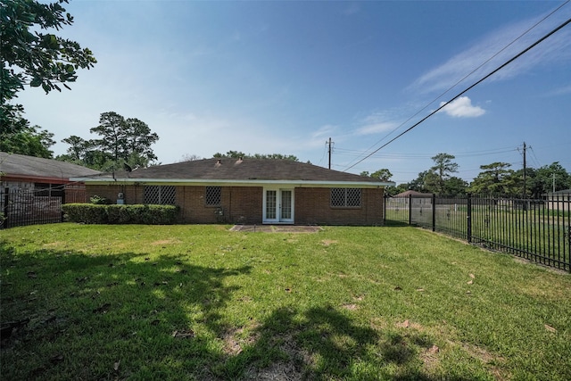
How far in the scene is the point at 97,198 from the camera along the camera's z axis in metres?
13.1

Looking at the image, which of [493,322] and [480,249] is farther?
[480,249]

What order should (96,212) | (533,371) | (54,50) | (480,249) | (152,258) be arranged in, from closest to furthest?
1. (533,371)
2. (54,50)
3. (152,258)
4. (480,249)
5. (96,212)

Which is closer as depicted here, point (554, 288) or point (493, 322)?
point (493, 322)

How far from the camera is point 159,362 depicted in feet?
7.85

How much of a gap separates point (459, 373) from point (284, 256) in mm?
4323

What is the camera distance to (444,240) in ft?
29.5

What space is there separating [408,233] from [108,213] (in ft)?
45.6

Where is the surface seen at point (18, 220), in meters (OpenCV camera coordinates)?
(-11.86, 1.35, 11.38)

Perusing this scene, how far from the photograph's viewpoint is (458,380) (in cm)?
226

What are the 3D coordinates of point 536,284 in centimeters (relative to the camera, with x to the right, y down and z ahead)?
(462, 172, 472)

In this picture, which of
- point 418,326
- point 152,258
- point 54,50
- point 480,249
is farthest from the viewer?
point 480,249

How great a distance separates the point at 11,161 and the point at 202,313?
20.9 m

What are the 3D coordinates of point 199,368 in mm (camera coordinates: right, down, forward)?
(-788, 1626, 2348)

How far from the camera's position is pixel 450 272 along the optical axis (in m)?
5.32

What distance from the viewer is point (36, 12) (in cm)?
390

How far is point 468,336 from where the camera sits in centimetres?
294

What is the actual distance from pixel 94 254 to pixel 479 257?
9686 mm

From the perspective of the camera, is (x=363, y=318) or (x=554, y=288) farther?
(x=554, y=288)

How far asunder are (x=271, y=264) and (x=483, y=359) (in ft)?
12.6

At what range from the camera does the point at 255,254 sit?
21.3 ft

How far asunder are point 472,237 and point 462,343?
730 centimetres

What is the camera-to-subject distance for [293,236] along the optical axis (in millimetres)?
9305
